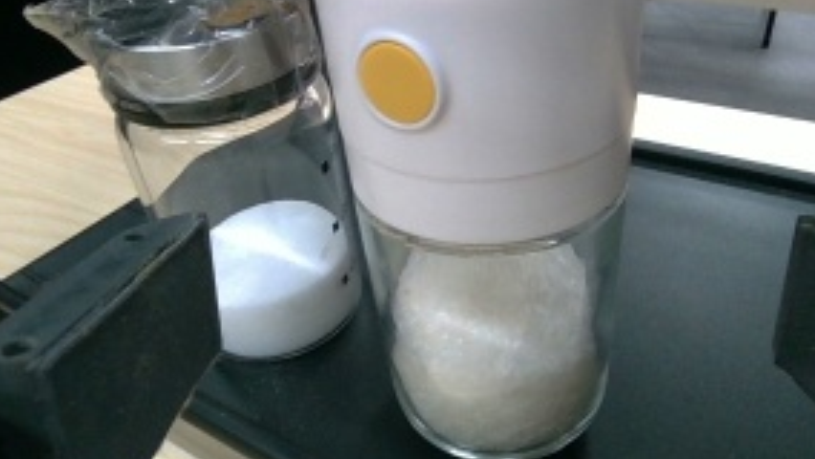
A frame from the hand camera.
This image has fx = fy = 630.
**What's the z-distance of the yellow button from the camera in inches? Format: JSON**
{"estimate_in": 4}

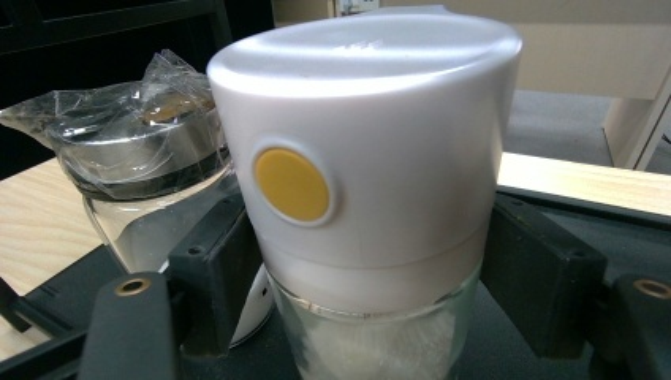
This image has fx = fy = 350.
**What's the z-distance of the yellow button from the camera in inches? Format: JSON**
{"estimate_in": 2}

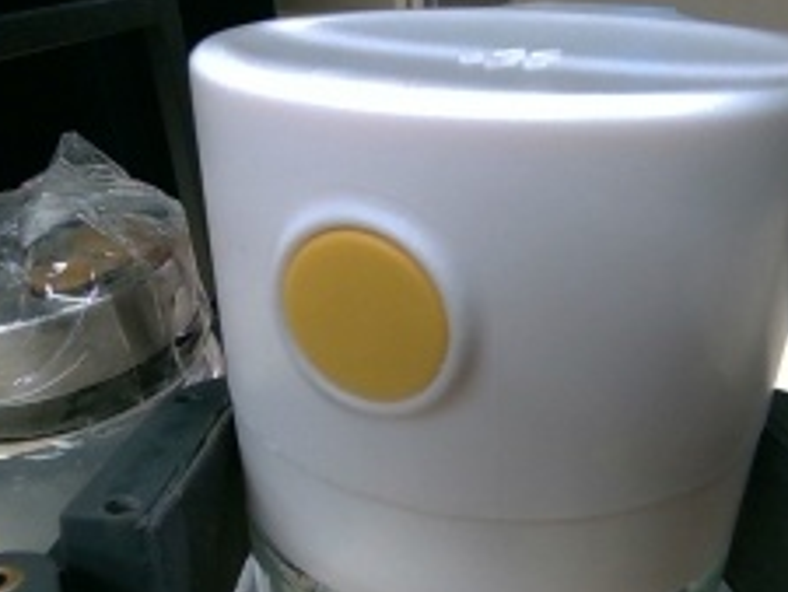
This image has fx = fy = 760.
**What's the z-distance of the yellow button from the camera in inches? Format: JSON**
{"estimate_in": 2}

